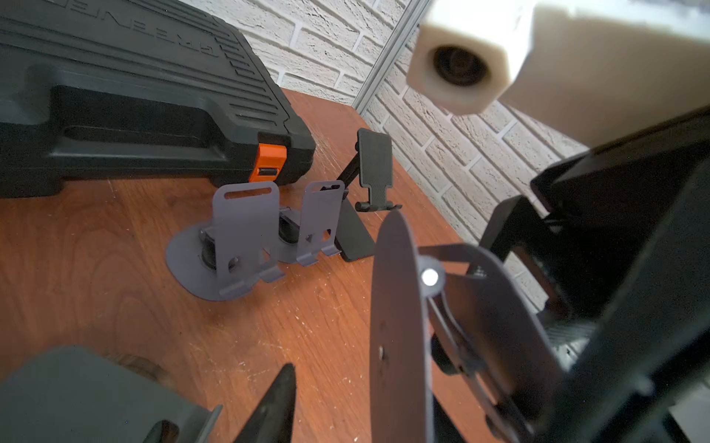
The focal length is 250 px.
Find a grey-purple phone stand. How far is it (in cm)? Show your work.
Pixel: (240, 231)
Edge pixels: (220, 187), (227, 299)
Size in the image = sqrt((227 - 220)^2 + (299 - 187)^2) = 112 px
True size: about 8.1 cm
Depth = focal length * true size / size in the image = 250 * 8.1 / 112 = 18.1 cm
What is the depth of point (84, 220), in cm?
20.4
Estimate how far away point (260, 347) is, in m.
0.219
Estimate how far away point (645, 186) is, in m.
0.074
